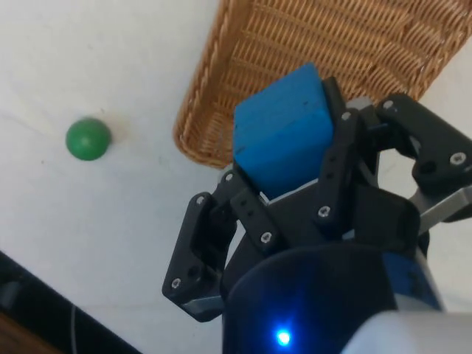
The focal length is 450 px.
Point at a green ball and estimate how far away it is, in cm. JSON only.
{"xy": [88, 138], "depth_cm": 46.3}
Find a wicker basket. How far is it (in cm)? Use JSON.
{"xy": [346, 51], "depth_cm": 41.3}
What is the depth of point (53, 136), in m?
0.506
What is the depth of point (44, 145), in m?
0.515
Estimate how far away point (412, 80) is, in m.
0.390
